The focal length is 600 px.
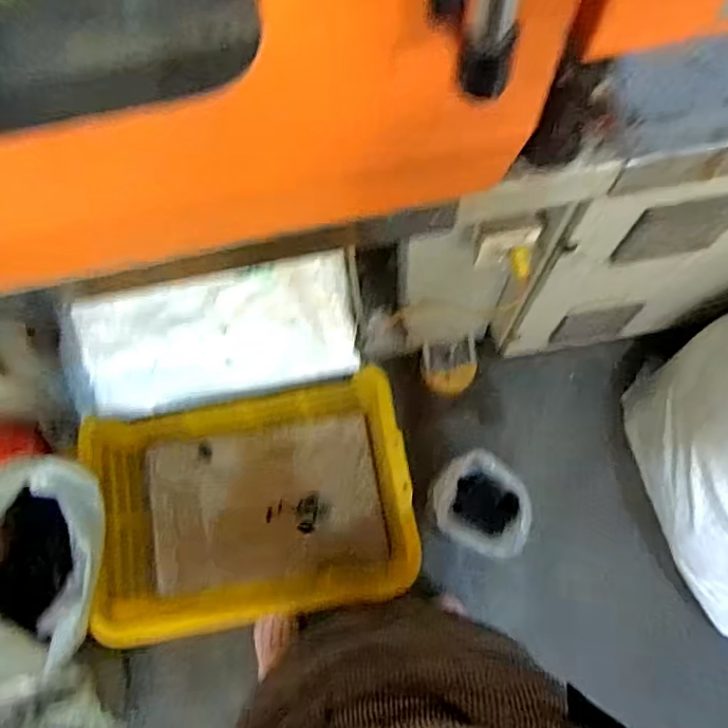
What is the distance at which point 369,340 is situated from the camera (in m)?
1.295

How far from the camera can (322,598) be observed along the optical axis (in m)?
1.246

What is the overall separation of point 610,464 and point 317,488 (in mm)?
655

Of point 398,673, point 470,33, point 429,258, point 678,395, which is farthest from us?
point 429,258

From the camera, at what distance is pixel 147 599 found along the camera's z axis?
45.15 inches

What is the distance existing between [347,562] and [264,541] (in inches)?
7.25

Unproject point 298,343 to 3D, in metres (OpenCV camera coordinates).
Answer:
(-0.129, -0.039, 1.173)

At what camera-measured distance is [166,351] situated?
1153 mm

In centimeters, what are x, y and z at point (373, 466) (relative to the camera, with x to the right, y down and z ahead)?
(2.1, 22.5, 131.3)

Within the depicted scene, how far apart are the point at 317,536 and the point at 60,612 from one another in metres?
0.501

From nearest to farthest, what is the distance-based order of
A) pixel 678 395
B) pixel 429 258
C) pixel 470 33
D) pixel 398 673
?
pixel 470 33
pixel 398 673
pixel 678 395
pixel 429 258

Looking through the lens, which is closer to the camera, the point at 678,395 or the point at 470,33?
the point at 470,33

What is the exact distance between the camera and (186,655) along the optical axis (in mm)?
1281

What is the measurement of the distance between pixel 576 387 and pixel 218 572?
887 mm

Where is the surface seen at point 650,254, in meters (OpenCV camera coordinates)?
(0.396, -0.152, 0.833)

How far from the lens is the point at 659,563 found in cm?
126.8

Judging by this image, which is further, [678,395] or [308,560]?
[308,560]

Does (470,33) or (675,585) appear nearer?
(470,33)

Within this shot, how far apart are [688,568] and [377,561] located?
1.992 feet

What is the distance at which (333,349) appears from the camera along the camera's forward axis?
1.163 meters

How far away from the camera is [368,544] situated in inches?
49.78

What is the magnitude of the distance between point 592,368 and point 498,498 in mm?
390

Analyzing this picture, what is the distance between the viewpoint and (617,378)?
130.0cm
